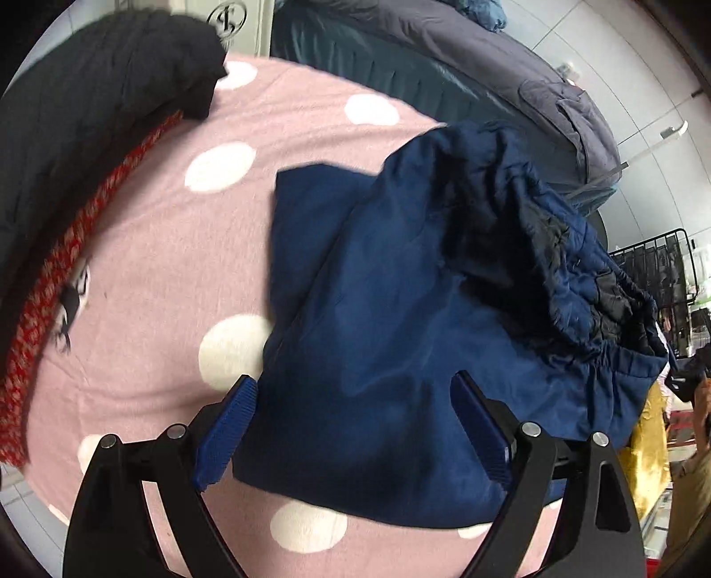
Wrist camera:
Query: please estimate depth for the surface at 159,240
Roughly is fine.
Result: about 8 inches
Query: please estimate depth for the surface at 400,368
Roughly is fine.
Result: about 5 inches
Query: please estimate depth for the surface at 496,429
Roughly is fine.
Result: about 3 inches
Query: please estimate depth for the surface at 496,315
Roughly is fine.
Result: about 7 inches
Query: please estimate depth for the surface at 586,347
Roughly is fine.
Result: about 7 inches
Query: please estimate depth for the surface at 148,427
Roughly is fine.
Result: about 6 inches
